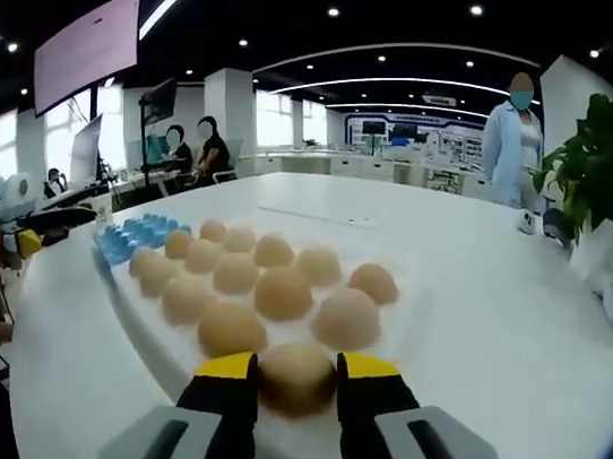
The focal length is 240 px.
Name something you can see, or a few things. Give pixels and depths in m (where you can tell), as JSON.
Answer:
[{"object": "white tray", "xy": [153, 323], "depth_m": 0.141}, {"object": "plant", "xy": [606, 173]}, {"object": "blue egg tray", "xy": [137, 235]}]

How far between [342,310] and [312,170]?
345.8 centimetres

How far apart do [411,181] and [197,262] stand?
10.726 feet

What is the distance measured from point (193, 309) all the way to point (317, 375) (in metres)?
0.100

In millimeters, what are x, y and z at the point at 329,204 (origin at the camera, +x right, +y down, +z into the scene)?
(60, -66, 611)

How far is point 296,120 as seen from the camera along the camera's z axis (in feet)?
19.623

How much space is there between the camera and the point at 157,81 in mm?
3482

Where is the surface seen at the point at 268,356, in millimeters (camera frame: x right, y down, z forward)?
(-18, 63, 105)

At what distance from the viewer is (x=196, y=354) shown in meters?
0.119

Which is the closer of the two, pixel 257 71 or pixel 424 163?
pixel 424 163

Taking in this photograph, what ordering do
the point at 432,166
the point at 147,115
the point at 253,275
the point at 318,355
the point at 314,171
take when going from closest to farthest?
the point at 318,355
the point at 253,275
the point at 147,115
the point at 432,166
the point at 314,171

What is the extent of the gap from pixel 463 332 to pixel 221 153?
2.425m

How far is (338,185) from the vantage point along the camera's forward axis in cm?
89.4

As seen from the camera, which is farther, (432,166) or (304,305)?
(432,166)

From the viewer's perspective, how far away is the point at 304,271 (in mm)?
200

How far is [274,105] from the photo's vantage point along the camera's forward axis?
5.641 m

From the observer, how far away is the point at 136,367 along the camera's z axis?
125 mm

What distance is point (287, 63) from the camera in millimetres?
3994
